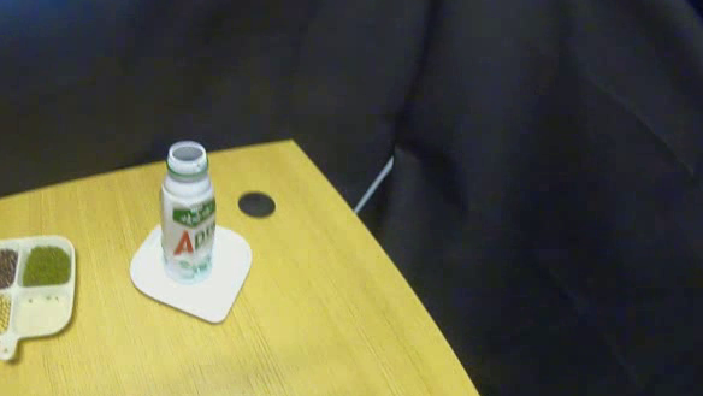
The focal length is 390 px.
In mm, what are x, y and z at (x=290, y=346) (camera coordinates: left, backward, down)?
(63, -428, 197)

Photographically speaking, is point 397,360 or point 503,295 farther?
point 503,295

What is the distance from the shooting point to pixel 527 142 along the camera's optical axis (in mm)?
640

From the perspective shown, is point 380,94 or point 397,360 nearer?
point 397,360

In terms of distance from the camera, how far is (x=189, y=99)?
1.933ft

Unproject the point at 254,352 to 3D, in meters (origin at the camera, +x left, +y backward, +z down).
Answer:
(0.102, -0.406, 0.200)

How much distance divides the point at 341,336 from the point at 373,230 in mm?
496

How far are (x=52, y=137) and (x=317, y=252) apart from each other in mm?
458

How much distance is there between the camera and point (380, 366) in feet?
1.45

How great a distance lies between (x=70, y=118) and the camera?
18.70 inches

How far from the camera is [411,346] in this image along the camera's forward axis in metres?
0.48

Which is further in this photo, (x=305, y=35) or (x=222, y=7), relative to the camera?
(x=305, y=35)

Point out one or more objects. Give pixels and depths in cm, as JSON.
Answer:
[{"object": "table", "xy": [337, 348], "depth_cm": 44.6}]

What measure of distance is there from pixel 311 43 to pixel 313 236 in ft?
1.22

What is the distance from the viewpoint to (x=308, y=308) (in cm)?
48.2

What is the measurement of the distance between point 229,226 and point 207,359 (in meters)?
0.24

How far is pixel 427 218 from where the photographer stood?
2.748ft

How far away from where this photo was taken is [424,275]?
882 millimetres
